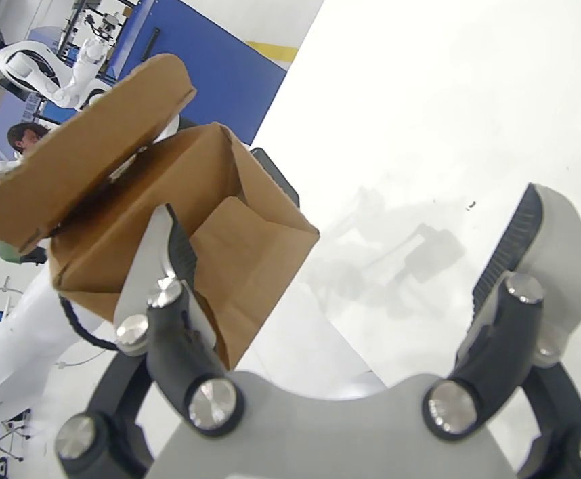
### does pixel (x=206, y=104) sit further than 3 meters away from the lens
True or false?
false

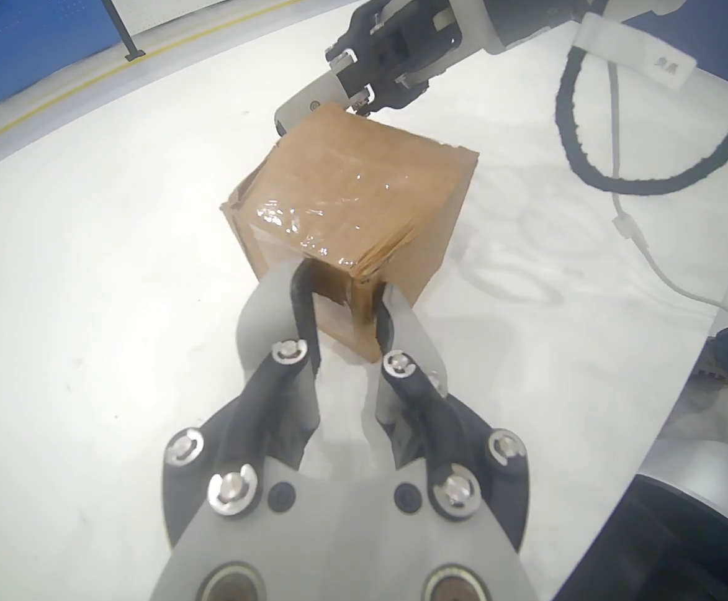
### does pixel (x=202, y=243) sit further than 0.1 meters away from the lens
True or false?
true

